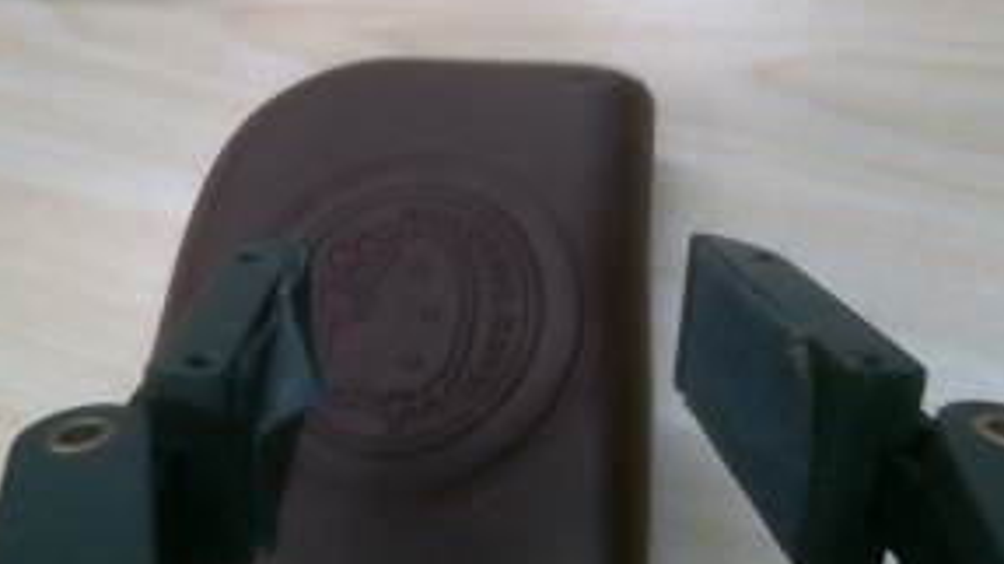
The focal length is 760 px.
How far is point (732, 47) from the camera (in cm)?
16.9
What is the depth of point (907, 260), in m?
0.137
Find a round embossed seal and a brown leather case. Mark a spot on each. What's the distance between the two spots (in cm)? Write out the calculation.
Round embossed seal: at (449, 306), depth ≈ 12.6 cm
Brown leather case: at (453, 176), depth ≈ 13.8 cm
Gap across the image ≈ 2.2 cm
Depth gap = 13.8 - 12.6 = 1.2 cm
Distance = √(gap across the image² + depth gap²) = √(2.2² + 1.2²) = 2.5 cm
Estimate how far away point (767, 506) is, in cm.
8.0
